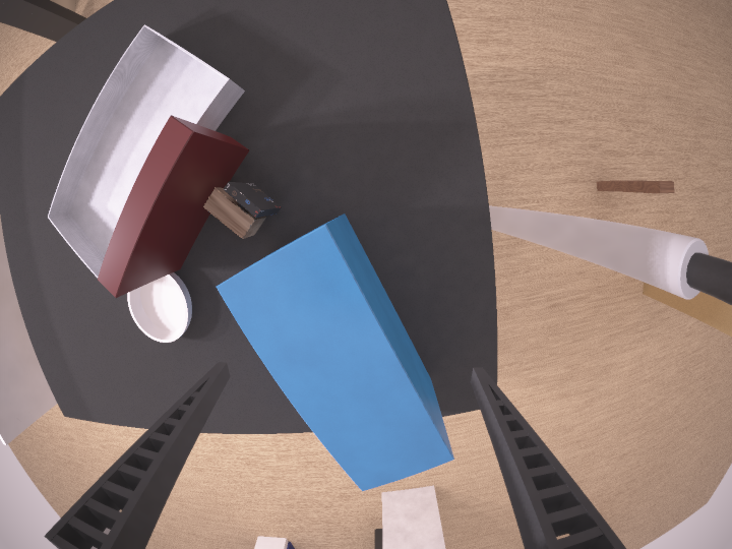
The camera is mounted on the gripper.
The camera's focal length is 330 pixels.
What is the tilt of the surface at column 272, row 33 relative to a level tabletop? 0 degrees
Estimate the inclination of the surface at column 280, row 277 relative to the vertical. 90 degrees
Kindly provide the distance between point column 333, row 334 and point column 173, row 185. 6in
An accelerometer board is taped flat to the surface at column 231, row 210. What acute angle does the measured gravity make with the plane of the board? 89 degrees
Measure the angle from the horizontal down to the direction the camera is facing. 77 degrees
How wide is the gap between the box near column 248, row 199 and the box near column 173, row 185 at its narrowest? 1in
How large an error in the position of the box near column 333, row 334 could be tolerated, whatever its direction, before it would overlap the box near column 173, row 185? 3in
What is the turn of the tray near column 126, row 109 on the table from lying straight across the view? 51 degrees
